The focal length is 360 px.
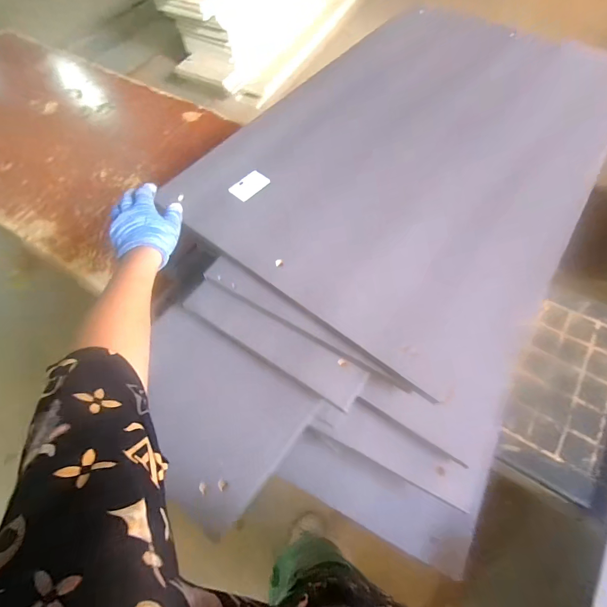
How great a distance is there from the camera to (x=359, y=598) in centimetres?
44.3

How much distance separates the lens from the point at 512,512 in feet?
3.754

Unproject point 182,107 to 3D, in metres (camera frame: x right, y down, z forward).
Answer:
(-0.415, -0.671, 1.227)

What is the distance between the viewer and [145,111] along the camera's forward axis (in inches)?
49.49

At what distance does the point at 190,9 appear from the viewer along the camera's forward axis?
7.116 ft

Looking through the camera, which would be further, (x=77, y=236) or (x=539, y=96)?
(x=77, y=236)

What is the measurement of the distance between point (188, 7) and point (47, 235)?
1.931 metres

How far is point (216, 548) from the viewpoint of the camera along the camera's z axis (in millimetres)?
1219

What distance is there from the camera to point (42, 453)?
0.232m

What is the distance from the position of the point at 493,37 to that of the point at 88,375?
0.981 m

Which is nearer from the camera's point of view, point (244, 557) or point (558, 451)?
point (558, 451)

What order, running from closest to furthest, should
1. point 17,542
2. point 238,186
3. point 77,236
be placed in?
point 17,542 → point 238,186 → point 77,236

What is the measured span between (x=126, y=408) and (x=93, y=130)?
130.8 cm

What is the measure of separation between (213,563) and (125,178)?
127.5 centimetres

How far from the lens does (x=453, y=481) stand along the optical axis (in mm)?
509

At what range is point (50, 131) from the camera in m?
1.243

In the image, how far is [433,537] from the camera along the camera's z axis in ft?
1.852

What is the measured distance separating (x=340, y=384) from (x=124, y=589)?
0.315 metres

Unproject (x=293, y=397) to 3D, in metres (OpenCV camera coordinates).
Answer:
(-0.014, 0.127, 0.483)

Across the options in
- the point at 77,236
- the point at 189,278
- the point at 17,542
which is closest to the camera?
the point at 17,542

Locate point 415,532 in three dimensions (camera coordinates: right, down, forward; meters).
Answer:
(0.182, 0.372, 0.581)

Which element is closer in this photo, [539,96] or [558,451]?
[558,451]

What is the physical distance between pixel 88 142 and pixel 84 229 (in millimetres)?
413
